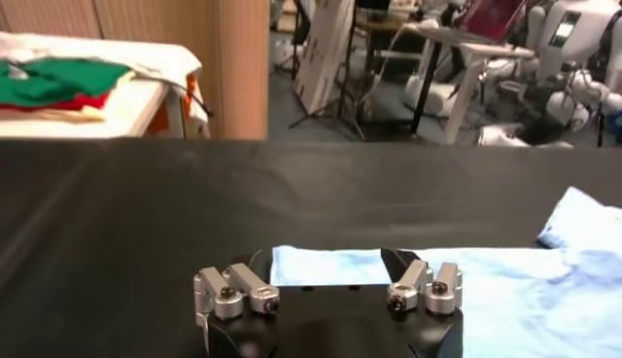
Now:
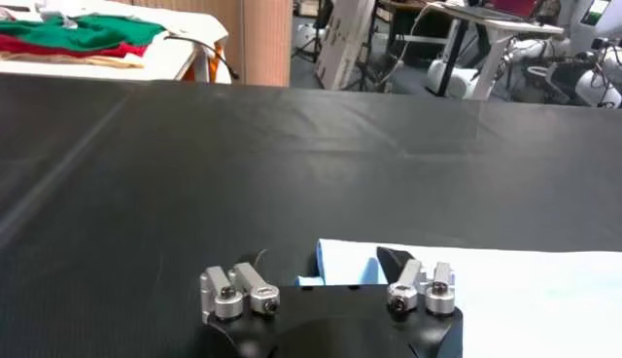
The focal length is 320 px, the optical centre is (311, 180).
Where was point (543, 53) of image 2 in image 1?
[515, 72]
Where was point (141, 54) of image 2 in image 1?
[100, 106]
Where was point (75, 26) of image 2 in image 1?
[23, 76]
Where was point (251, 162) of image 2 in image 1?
[223, 252]
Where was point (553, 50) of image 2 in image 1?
[524, 68]
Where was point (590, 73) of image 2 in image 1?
[560, 94]
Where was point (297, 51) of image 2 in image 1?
[276, 68]
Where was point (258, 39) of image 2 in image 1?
[234, 63]
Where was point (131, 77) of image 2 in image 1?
[90, 134]
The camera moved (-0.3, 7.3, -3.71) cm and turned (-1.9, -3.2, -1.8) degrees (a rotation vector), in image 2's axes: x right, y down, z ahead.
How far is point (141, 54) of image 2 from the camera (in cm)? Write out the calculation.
In image 1: (100, 106)
Lens distortion: small
Without the rotation = (100, 106) rotated by (1.9, 3.2, 1.8) degrees = (126, 91)
Disparity in y = 91 − 54 = 37 px
Pixels from centre = 91 − 180 = -89 px
Depth = (focal length × move down − pixels from centre × move ahead) / disparity = (320 × 7.3 − (-89) × (-3.71)) / 37 = (2336 − 330.19) / 37 = 2005.81 / 37 = 54.2 cm
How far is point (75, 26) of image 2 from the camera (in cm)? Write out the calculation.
In image 1: (23, 76)
Lens distortion: small
Without the rotation = (23, 76) rotated by (1.9, 3.2, 1.8) degrees = (54, 61)
Disparity in y = 61 − 26 = 35 px
Pixels from centre = 61 − 180 = -119 px
Depth = (focal length × move down − pixels from centre × move ahead) / disparity = (320 × 7.3 − (-119) × (-3.71)) / 35 = (2336 − 441.49) / 35 = 1894.51 / 35 = 54.1 cm
